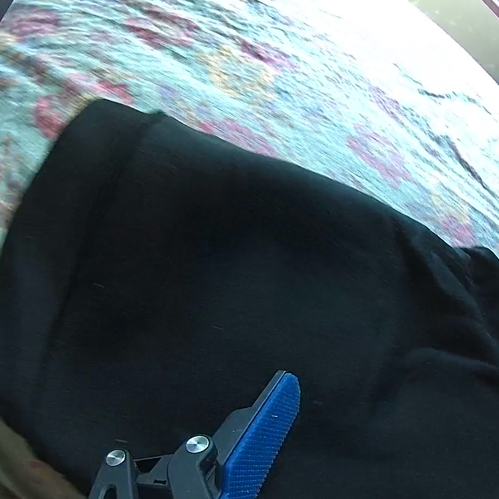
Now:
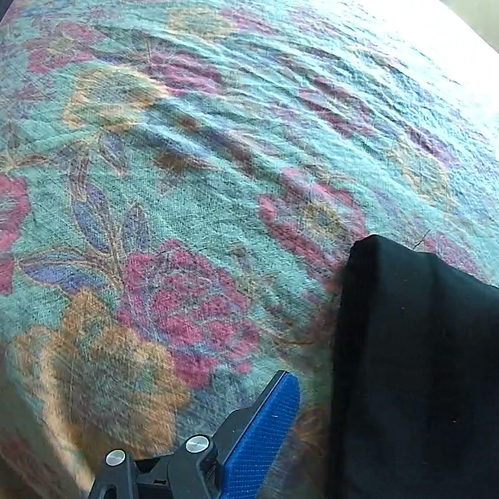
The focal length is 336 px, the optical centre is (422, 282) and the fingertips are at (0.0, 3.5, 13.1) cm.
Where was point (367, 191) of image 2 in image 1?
[149, 84]
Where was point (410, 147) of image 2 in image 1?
[233, 54]
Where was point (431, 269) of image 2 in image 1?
[150, 123]
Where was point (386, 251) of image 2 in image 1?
[96, 109]
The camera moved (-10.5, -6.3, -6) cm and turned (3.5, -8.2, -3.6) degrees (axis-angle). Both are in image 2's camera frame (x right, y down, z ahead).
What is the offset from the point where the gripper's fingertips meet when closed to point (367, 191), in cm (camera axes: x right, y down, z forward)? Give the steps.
In image 1: (149, 84)
Lens distortion: too large to triangulate
Depth by eye ≈ 21.5 cm
Right of the camera ≈ -3.6 cm
Down from the camera ≈ -6.1 cm
Offset = (right, down, depth) - fingertips = (-3.6, -6.1, 21.5) - (0.0, 3.5, 13.1) = (-3.6, -9.6, 8.4) cm
Is that point where the fingertips would close? no
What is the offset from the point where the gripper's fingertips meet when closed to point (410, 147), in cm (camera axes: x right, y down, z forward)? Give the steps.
In image 1: (233, 54)
Lens distortion: too large to triangulate
Depth by eye ≈ 28.4 cm
Right of the camera ≈ -1.1 cm
Down from the camera ≈ -12.1 cm
Offset = (right, down, depth) - fingertips = (-1.1, -12.1, 28.4) - (0.0, 3.5, 13.1) = (-1.1, -15.6, 15.3) cm
Is that point where the fingertips would close? no
